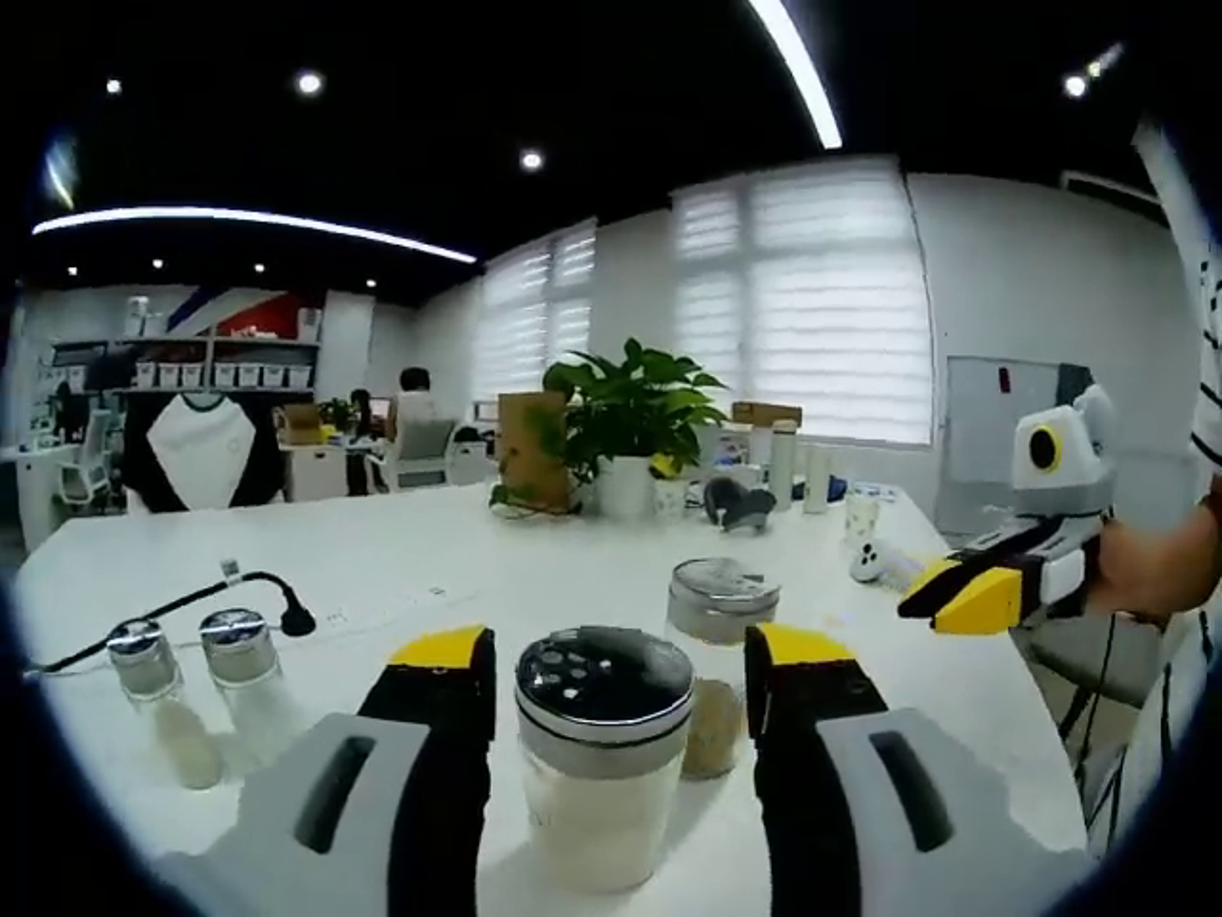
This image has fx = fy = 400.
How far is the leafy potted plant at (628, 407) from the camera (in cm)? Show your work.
True size: about 30.6 cm
Endpoints: (570, 471), (675, 357)
Size in the image = sqrt((675 - 570)^2 + (471 - 357)^2) = 155 px
Distance from the camera = focal length * true size / size in the image = 400 * 30.6 / 155 = 79.0 cm
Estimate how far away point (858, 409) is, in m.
1.957
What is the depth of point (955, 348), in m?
1.565
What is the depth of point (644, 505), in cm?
79.2
